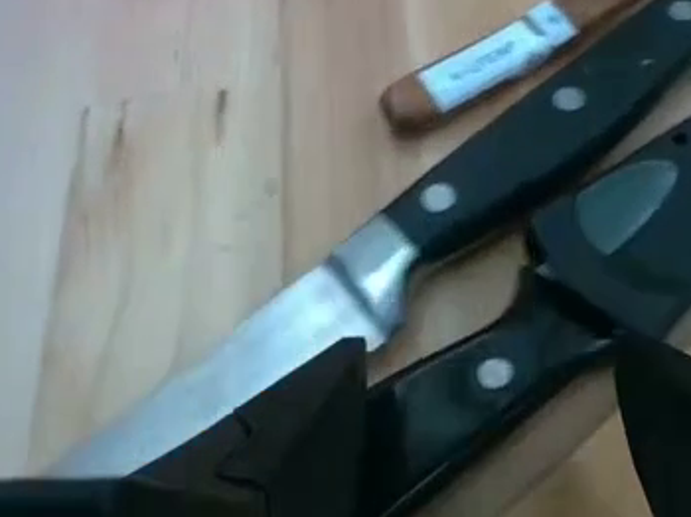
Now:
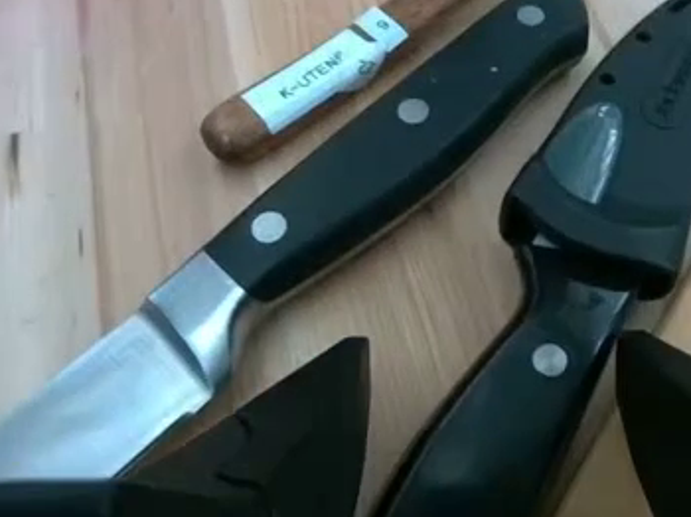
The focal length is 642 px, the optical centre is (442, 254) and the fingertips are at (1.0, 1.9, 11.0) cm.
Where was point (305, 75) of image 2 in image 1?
[475, 62]
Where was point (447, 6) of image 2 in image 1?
[615, 7]
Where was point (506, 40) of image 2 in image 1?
[659, 34]
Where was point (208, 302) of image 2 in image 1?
[377, 260]
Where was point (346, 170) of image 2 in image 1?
[507, 152]
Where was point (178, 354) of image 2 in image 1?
[356, 303]
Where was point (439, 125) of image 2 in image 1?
[593, 113]
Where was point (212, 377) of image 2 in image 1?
[385, 325]
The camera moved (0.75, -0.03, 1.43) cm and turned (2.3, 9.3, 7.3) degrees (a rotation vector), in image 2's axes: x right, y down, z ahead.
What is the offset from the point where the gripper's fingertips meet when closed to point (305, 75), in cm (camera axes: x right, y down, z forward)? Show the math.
In image 1: (475, 62)
Lens distortion: small
With the camera's turn undone = (475, 62) rotated by (-2.3, -9.3, -7.3) degrees = (348, 92)
Disparity in x = 348 - 305 = 43 px
Pixels from centre = 348 - 442 = -94 px
Depth = (focal length * move right - pixels from centre * move ahead) / disparity = (642 * 0.75 - (-94) * 1.43) / 43 = (481.5 - (-134.42)) / 43 = 615.92 / 43 = 14.3 cm
Right of the camera = (x - centre x) * depth / focal length = (305 - 442) * 14.3 / 642 = -3.1 cm
Down from the camera = (y - centre y) * depth / focal length = (75 - 254) * 14.3 / 642 = -4.0 cm
From the fingertips = (right, down, depth) - fingertips = (-3.1, -4.0, 14.3) - (1.0, 1.9, 11.0) = (-4.1, -5.9, 3.3) cm
Between the fingers? no
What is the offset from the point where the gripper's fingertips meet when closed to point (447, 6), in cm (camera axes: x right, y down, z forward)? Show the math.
In image 1: (615, 7)
Lens distortion: small
With the camera's turn undone = (615, 7) rotated by (-2.3, -9.3, -7.3) degrees = (476, 29)
Disparity in x = 476 - 447 = 29 px
Pixels from centre = 476 - 442 = 34 px
Depth = (focal length * move right - pixels from centre * move ahead) / disparity = (642 * 0.75 - 34 * 1.43) / 29 = (481.5 - 48.62) / 29 = 432.88 / 29 = 14.9 cm
Right of the camera = (x - centre x) * depth / focal length = (447 - 442) * 14.9 / 642 = 0.1 cm
Down from the camera = (y - centre y) * depth / focal length = (6 - 254) * 14.9 / 642 = -5.8 cm
From the fingertips = (right, down, depth) - fingertips = (0.1, -5.8, 14.9) - (1.0, 1.9, 11.0) = (-0.9, -7.7, 3.9) cm
Between the fingers? no
